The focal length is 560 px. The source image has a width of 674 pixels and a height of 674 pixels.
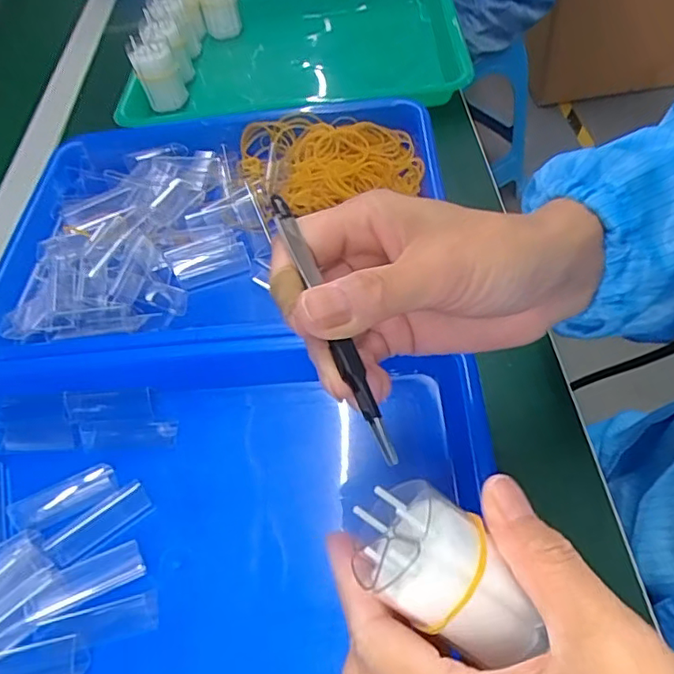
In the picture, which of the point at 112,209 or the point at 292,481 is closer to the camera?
the point at 292,481

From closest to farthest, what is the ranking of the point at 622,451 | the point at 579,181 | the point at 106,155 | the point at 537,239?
1. the point at 537,239
2. the point at 579,181
3. the point at 622,451
4. the point at 106,155

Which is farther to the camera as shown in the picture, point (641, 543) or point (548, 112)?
point (548, 112)

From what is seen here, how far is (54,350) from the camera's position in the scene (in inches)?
14.10

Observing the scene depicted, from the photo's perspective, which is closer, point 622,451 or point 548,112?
point 622,451

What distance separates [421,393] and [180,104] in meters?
0.41

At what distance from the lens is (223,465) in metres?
0.32

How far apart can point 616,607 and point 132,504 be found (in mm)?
249

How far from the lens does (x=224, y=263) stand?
16.35 inches

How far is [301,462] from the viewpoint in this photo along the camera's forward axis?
319 mm

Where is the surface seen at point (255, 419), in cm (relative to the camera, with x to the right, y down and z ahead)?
(-4.9, 5.0, 33.9)

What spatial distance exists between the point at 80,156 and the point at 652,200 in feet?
1.49

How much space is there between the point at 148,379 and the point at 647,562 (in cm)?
29.9

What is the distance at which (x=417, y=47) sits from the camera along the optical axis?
771mm

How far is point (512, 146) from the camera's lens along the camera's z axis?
56.44 inches

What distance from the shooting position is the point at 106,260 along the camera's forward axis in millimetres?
406

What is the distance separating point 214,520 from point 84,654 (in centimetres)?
8.3

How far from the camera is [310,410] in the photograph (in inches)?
13.39

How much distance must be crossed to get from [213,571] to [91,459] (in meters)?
0.10

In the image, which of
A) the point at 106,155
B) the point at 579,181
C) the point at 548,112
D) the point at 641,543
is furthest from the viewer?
the point at 548,112

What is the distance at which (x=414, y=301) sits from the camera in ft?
0.69

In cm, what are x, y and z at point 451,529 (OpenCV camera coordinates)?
(3.7, 6.2, 18.0)

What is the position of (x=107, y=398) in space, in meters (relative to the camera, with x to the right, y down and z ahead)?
(-0.142, 0.038, 0.347)
